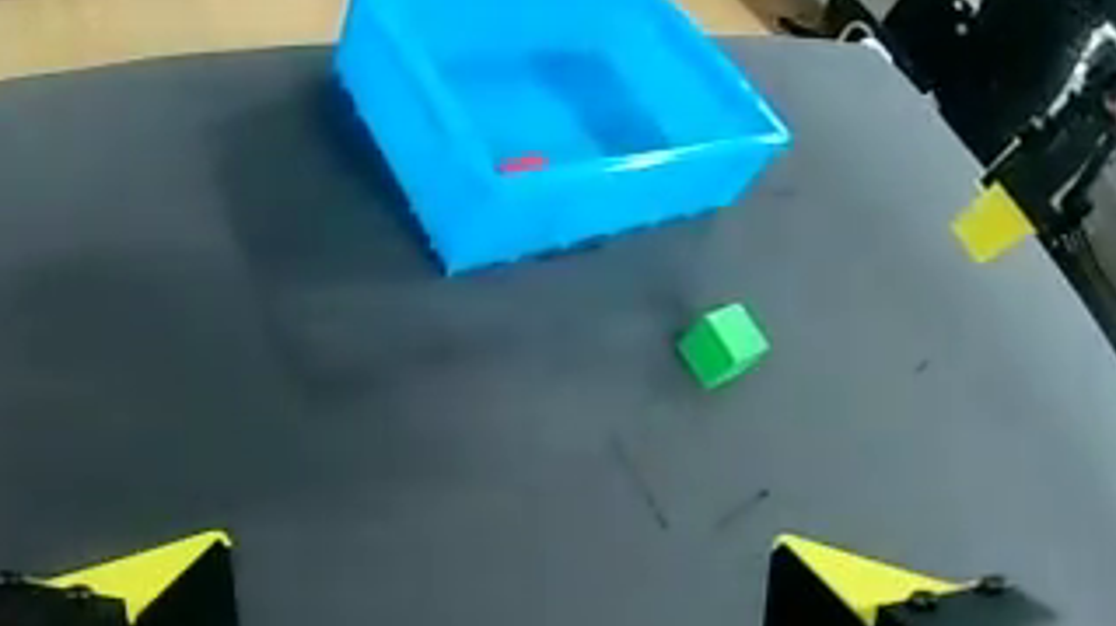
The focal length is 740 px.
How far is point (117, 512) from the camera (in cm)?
23.5
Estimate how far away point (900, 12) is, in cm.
218.8
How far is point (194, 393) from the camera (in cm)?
27.5
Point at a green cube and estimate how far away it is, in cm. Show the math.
Pixel: (722, 347)
Edge pixels: (683, 366), (756, 325)
Span in the image = sqrt((756 - 683)**2 + (366 - 325)**2) = 84 px
Real span ~ 4.4 cm
Depth = focal length * real span / span in the image = 740 * 4.4 / 84 = 38.8 cm
